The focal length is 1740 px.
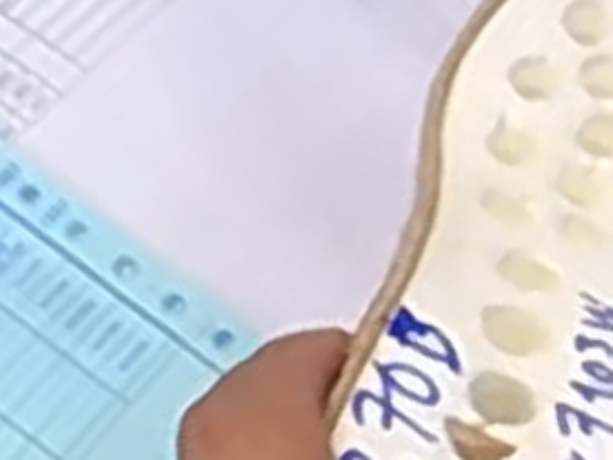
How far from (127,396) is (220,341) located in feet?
0.071

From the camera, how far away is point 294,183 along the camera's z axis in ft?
1.239

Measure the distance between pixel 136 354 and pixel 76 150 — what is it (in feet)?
0.159

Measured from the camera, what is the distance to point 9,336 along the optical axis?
0.354 m

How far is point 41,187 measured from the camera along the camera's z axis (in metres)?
0.369

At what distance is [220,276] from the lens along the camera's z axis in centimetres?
36.3

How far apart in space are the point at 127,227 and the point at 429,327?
0.087 meters

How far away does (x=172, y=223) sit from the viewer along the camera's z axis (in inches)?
14.52

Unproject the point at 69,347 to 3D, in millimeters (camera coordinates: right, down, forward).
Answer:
(-47, 24, 354)

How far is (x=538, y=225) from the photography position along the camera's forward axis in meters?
0.349

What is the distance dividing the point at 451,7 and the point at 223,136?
0.071 metres

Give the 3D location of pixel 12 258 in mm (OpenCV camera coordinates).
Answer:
(-59, 6, 361)

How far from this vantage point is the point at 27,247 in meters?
0.362

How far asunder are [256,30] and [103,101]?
0.131ft

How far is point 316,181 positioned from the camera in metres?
0.378

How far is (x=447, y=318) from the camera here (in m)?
0.308

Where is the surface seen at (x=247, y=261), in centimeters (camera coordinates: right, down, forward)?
(-1.2, 0.6, 36.5)

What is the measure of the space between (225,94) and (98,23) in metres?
0.032
